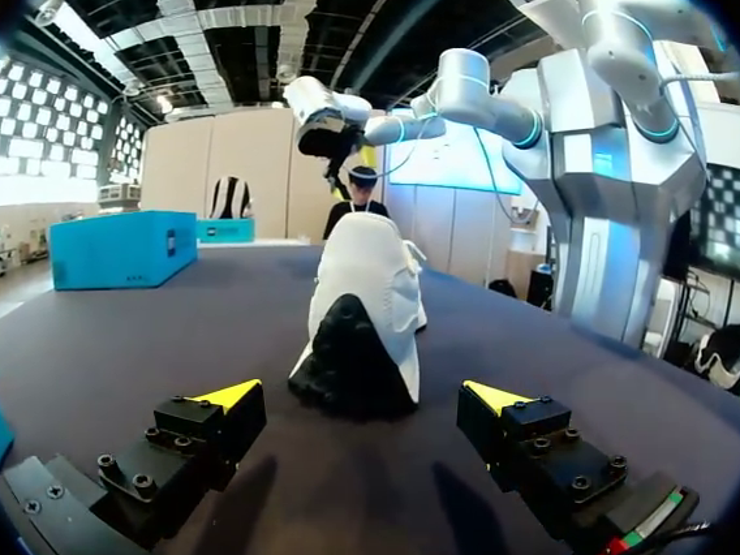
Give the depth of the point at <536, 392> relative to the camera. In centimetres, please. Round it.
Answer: 18 cm.
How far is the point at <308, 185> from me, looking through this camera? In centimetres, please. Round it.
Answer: 225 cm.
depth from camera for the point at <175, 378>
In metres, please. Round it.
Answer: 0.17 m.
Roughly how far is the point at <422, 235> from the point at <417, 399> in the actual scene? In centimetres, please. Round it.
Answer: 250 cm.
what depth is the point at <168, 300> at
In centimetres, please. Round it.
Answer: 34 cm.
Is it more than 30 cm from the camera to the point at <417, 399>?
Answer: No.
